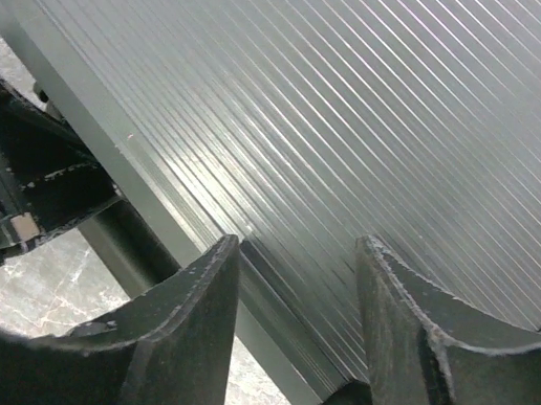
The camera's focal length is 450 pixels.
For the surface at (x=121, y=81) versus the surface at (x=455, y=233), closer to the camera is the surface at (x=455, y=233).
The surface at (x=407, y=257) has a depth from the camera of 5.8 inches.
Of the surface at (x=517, y=270) and the surface at (x=133, y=164), the one in front from the camera's view is the surface at (x=517, y=270).
In this photo, of the surface at (x=43, y=28) and the surface at (x=538, y=299), the one closer to the camera is the surface at (x=538, y=299).
